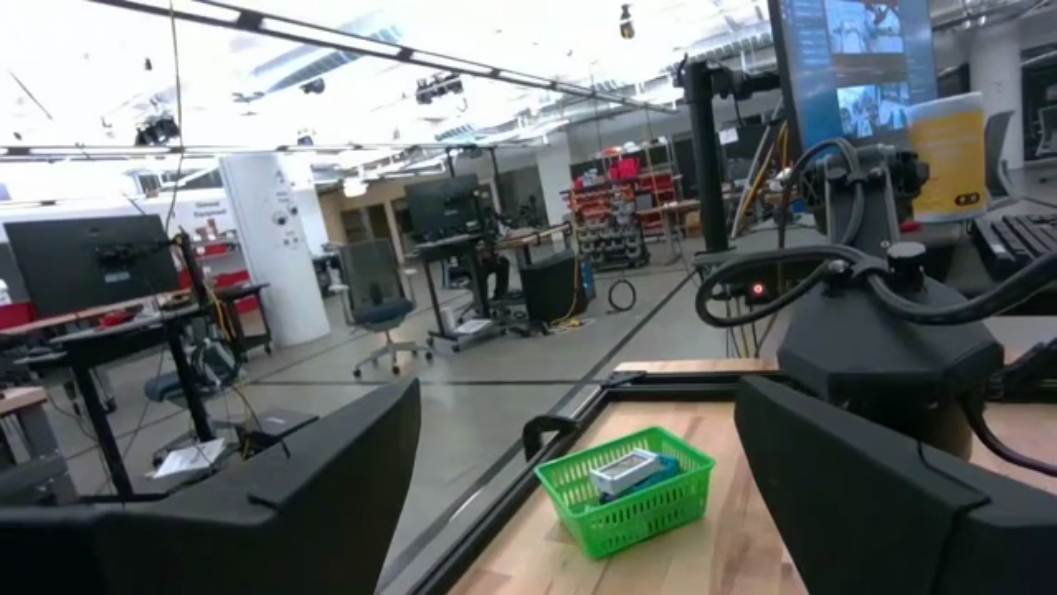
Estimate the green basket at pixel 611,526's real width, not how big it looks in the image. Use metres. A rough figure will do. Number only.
0.16
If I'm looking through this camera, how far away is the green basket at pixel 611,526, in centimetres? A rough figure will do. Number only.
48
